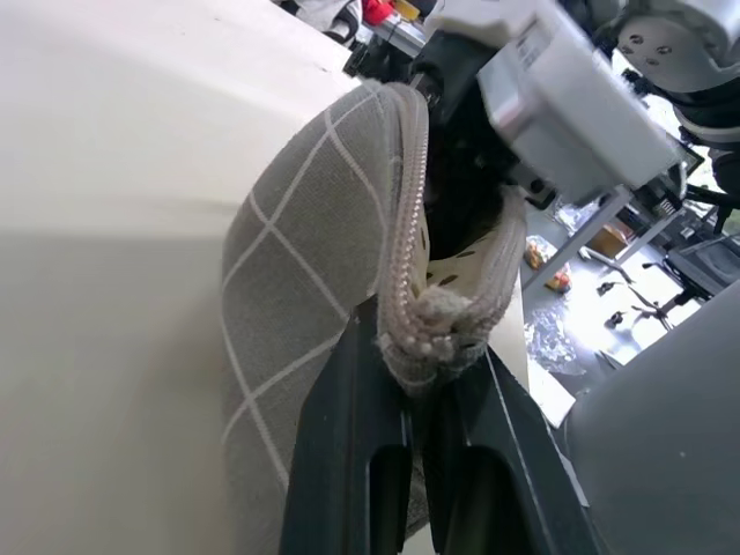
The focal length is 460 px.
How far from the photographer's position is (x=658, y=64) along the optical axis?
0.21 m

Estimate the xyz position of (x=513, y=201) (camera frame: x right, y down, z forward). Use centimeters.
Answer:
(3.9, -2.1, 12.2)

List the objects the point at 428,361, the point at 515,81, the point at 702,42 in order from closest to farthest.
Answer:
1. the point at 428,361
2. the point at 515,81
3. the point at 702,42

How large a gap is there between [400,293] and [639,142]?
7.2cm

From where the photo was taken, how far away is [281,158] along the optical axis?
5.74 inches

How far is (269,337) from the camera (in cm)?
12.7

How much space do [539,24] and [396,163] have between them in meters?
0.05

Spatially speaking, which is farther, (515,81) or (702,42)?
(702,42)

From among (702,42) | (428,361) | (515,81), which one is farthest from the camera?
(702,42)

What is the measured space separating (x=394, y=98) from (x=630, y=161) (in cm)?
5.7

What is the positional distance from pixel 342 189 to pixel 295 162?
2.6 centimetres

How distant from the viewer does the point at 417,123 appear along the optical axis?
103 millimetres

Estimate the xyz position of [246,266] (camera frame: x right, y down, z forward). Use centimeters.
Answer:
(-3.8, -0.4, 14.3)

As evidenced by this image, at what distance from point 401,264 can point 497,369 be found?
2.2 centimetres

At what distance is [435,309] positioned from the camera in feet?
0.21

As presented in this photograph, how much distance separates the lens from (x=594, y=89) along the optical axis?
98 millimetres

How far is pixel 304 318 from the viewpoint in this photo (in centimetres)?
12.1

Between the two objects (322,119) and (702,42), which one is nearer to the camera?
(322,119)

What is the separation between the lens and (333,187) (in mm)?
124

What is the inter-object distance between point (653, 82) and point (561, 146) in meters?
0.17

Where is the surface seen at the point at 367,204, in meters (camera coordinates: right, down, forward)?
(0.000, -0.018, 0.112)

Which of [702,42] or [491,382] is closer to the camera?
[491,382]

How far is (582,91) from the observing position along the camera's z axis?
0.323 ft
